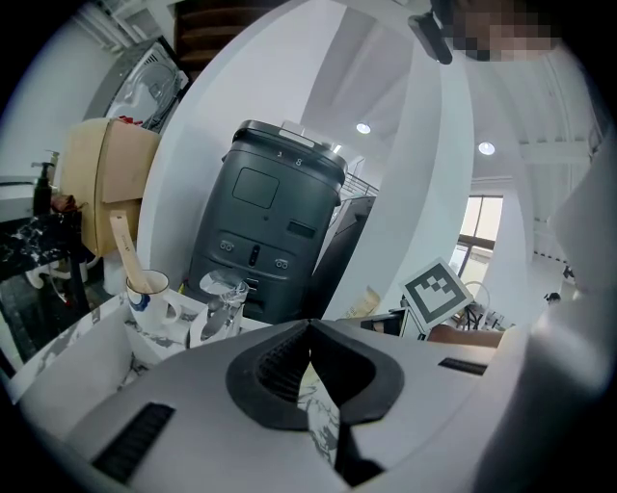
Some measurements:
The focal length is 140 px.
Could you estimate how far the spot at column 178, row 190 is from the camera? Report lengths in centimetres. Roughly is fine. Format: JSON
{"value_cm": 47}
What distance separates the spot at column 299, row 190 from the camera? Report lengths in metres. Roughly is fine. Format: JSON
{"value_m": 0.54}
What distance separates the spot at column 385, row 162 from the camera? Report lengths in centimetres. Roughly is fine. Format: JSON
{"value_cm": 504}
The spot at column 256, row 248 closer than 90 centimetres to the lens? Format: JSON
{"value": true}
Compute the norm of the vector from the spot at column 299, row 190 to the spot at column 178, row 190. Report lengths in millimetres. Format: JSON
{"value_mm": 516}
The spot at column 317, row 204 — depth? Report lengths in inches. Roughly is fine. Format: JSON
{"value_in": 23}
